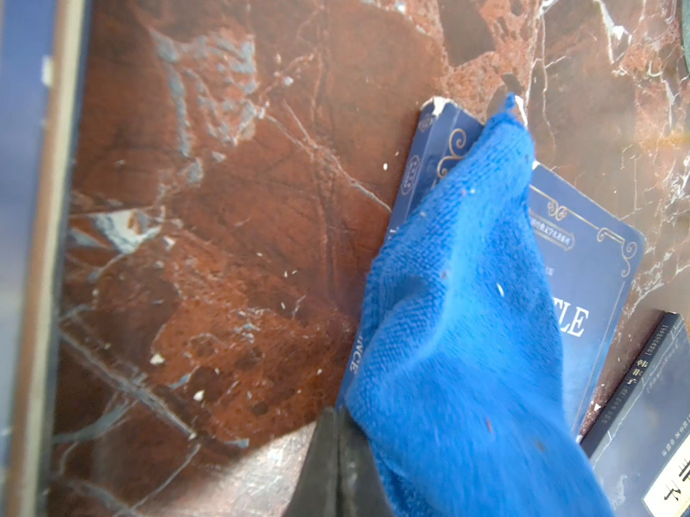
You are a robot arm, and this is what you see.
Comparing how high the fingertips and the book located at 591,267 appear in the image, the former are lower.
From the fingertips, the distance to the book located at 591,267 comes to 6 inches.
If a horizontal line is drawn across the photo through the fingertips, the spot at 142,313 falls above it.
